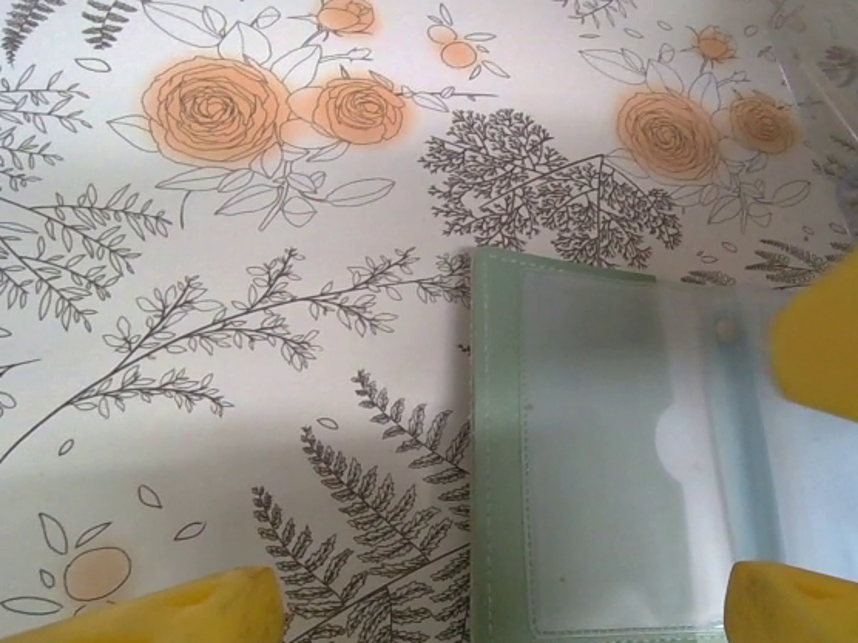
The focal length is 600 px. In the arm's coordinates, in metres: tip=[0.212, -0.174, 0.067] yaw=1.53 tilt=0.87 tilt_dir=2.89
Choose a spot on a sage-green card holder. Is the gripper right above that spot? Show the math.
Sage-green card holder: at (645, 461)
Spot straight below the gripper: (449, 601)
Error right in the image ≈ 0.054 m
Error up in the image ≈ 0.036 m
Image right, in the arm's axes = (cos(yaw), sin(yaw)) = (cos(1.53), sin(1.53)) = (0.041, 0.999)
Image up, in the arm's axes = (-sin(yaw), cos(yaw)) = (-0.999, 0.041)
Move = error right × image right + error up × image up = 0.054 × (0.041, 0.999) + 0.036 × (-0.999, 0.041) = (-0.034, 0.055) m
Target = tip + move = (0.212, -0.174) + (-0.034, 0.055) = (0.178, -0.119) m
Length of the move = √((-0.034)² + 0.055²) = 0.065 m
Lined up (within 0.02 m)? 0.065 ≥ 0.02, so no
